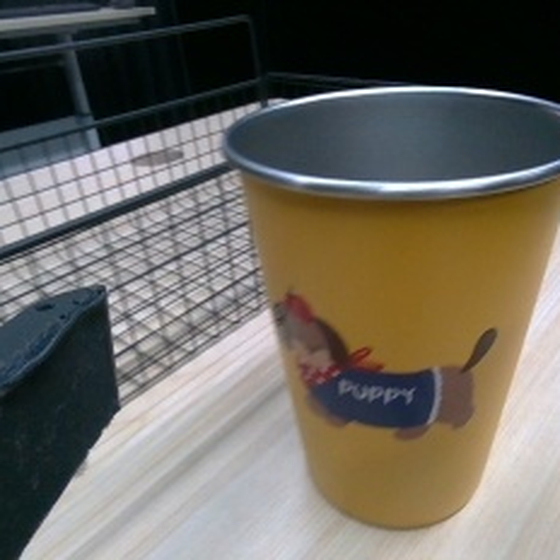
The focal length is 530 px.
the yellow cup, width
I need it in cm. 6.7
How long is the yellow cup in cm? 11.6
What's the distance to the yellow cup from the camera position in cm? 10.7
